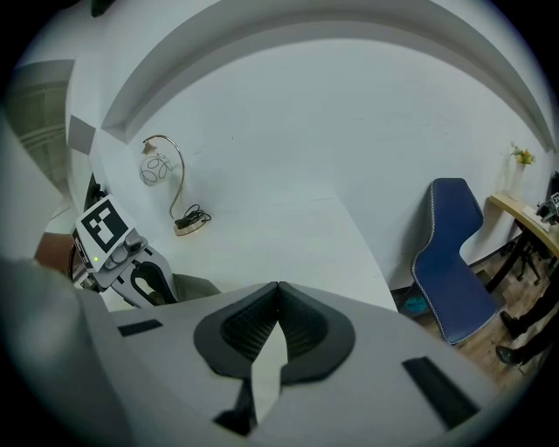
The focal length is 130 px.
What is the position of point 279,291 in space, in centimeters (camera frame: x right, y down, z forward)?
(-0.2, 5.6, 9.9)

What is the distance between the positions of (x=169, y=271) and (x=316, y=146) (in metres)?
0.503

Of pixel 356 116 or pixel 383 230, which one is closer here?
pixel 356 116

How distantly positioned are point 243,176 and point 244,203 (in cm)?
11.3

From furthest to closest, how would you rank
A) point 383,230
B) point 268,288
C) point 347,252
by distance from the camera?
point 383,230 → point 347,252 → point 268,288

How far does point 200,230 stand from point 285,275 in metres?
0.405

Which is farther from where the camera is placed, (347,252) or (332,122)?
(332,122)

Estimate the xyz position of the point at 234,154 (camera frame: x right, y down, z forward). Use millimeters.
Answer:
(-176, -249, 442)

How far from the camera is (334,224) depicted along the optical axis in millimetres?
324

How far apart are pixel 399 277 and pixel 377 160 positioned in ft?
2.471

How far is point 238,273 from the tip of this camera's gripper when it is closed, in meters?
0.170

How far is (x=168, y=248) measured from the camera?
1.291 feet

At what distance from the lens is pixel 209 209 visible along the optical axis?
577 millimetres

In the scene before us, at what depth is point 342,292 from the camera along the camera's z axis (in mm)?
169

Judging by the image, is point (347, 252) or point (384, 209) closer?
point (347, 252)

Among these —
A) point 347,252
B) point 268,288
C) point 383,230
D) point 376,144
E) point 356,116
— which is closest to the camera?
point 268,288

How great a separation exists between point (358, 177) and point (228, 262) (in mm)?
488

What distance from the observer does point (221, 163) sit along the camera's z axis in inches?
18.36

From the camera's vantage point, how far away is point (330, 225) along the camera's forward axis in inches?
12.83

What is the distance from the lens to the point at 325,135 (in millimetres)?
373

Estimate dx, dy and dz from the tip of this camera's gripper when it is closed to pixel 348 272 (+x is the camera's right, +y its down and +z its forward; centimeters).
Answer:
(11.6, 3.2, 9.0)

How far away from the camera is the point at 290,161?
43.2 centimetres

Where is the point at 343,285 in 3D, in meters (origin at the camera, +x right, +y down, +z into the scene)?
(0.093, 0.098, 0.178)

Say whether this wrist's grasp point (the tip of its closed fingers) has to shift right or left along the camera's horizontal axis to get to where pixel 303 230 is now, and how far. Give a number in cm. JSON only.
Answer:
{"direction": "right", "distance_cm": 6.2}

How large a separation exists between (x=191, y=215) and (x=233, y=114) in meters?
0.438

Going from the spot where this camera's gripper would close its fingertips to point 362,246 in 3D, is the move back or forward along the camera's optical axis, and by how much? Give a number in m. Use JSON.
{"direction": "forward", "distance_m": 0.131}

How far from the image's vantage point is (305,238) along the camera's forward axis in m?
0.302
